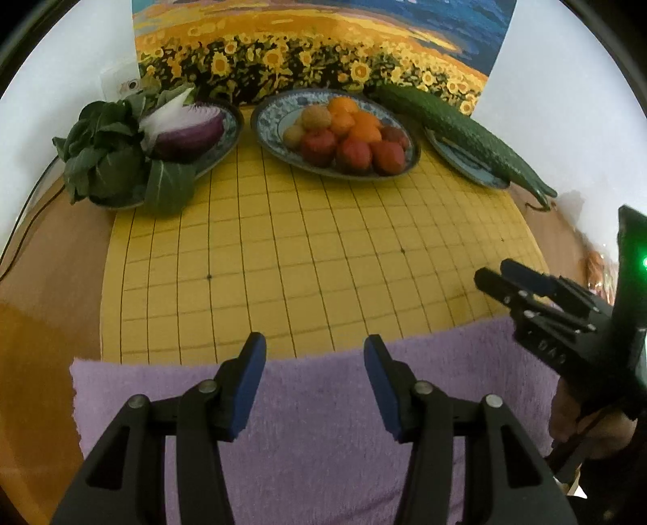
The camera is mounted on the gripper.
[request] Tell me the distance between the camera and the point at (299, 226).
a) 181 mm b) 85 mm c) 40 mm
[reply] a
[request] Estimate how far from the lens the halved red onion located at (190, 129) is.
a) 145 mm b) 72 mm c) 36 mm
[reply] a
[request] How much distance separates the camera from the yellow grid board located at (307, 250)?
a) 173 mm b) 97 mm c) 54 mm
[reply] a
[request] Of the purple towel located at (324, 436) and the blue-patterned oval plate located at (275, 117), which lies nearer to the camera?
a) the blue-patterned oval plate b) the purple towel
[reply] b
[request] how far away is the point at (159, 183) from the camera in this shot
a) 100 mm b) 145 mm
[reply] b
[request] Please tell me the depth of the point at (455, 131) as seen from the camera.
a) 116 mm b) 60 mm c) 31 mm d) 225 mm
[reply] d
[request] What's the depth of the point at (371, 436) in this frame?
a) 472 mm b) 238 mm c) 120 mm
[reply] c
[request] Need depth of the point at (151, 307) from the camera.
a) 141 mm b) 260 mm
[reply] a
